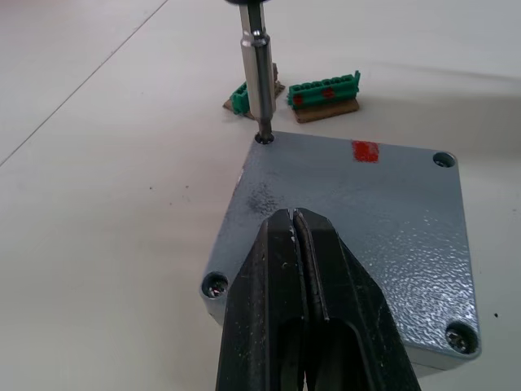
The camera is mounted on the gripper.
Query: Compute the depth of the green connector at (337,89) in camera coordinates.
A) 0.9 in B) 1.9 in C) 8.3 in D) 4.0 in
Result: C
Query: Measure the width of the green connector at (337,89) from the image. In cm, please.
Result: 1.5 cm
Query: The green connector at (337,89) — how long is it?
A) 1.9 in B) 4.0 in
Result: A
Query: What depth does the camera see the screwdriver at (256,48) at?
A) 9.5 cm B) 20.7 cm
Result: A
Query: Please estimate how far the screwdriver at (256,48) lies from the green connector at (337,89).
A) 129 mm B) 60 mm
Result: A
